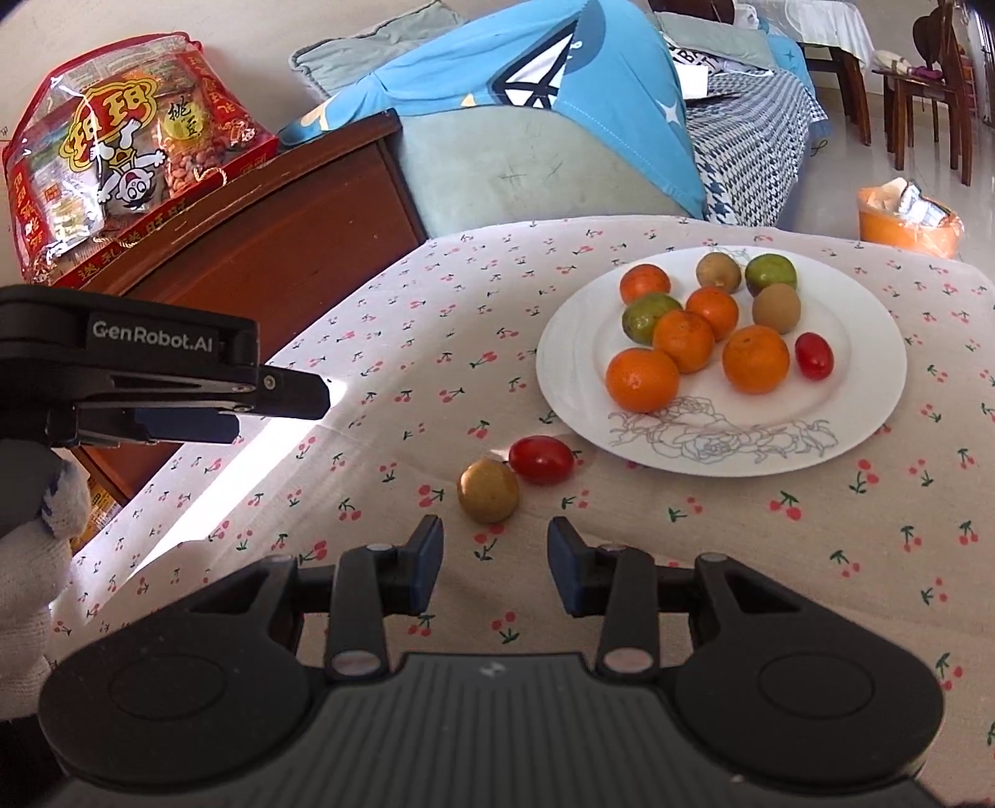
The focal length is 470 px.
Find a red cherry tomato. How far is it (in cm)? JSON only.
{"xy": [541, 459], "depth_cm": 19.7}
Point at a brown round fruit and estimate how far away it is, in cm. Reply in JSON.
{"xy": [489, 490], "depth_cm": 18.6}
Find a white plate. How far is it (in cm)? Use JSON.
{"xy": [871, 386], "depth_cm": 15.8}
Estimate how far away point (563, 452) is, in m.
0.20
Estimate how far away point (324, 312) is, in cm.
45.4
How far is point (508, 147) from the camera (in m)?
0.40
